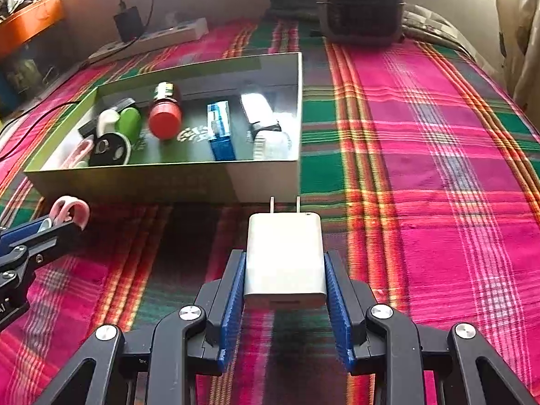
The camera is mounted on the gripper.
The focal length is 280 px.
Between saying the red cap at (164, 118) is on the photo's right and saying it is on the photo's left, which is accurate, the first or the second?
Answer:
the second
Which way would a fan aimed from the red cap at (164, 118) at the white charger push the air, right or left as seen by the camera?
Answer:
right
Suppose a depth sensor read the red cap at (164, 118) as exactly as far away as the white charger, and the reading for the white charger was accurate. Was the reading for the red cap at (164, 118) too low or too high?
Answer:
too low
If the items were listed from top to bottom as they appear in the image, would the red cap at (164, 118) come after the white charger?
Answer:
no
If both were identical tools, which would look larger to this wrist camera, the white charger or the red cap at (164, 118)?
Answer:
the white charger
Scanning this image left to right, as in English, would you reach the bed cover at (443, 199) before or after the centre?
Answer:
after
